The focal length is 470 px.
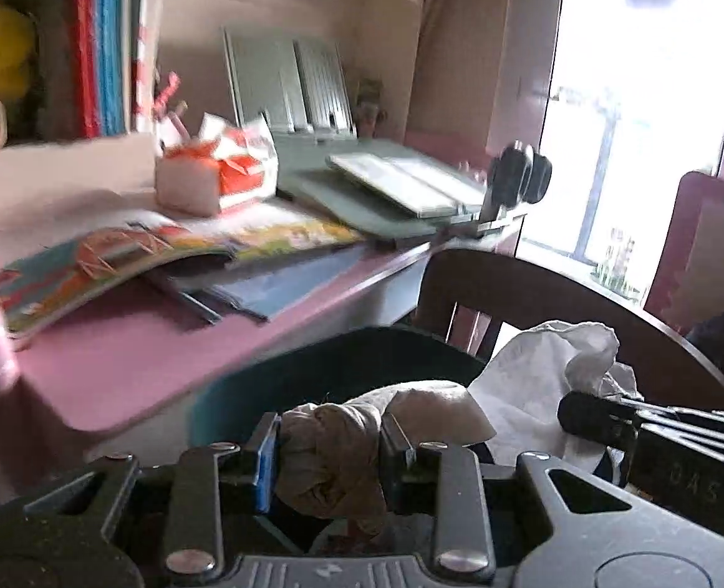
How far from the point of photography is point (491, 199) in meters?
0.571

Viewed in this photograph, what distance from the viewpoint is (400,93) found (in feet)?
3.876

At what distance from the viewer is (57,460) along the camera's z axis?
0.799 feet

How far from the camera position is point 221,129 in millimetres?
483

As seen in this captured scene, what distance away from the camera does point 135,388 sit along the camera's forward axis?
0.826ft

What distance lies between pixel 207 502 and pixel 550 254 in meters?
2.928

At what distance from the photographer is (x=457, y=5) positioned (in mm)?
1076

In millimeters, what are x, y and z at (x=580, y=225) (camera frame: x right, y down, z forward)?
(1348, -426, 2627)

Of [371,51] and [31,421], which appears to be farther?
[371,51]

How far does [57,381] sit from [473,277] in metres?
0.423

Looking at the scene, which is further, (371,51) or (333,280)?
(371,51)

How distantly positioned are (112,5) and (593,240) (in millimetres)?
2780

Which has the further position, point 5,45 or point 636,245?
point 636,245

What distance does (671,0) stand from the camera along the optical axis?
103.4 centimetres

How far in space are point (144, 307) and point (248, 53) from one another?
2.074 feet

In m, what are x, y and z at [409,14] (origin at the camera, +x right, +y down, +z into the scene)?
(0.138, -0.747, 1.079)

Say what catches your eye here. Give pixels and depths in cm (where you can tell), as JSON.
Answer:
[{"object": "bright window", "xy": [645, 85]}, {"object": "pink desk", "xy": [133, 359], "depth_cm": 27.2}, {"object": "crumpled brownish paper wad", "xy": [333, 459], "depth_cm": 12.8}, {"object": "dark teal bin", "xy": [308, 371], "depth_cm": 33.1}, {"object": "orange-white tissue pack", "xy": [221, 172], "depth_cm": 45.6}, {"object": "grey book stand", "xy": [383, 184], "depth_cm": 62.8}]

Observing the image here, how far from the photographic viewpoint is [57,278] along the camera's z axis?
0.289 metres
